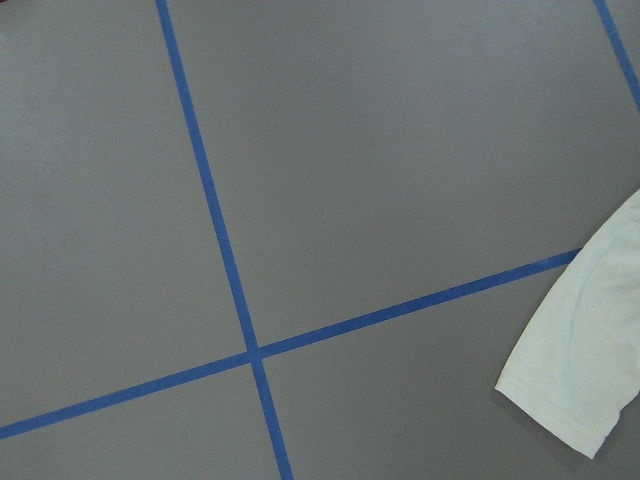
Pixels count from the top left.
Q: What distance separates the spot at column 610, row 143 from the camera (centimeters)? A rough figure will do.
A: Somewhere near 42 centimeters.
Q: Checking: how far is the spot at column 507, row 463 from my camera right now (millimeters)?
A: I'd estimate 386 millimeters.
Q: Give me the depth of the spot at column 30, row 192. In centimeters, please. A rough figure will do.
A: About 43 centimeters.
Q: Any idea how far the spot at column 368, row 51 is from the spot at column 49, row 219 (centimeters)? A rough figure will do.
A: Around 33 centimeters, point to point.
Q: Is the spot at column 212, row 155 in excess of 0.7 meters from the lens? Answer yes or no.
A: No.
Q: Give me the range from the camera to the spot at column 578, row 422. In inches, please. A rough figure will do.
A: 15 inches from the camera.
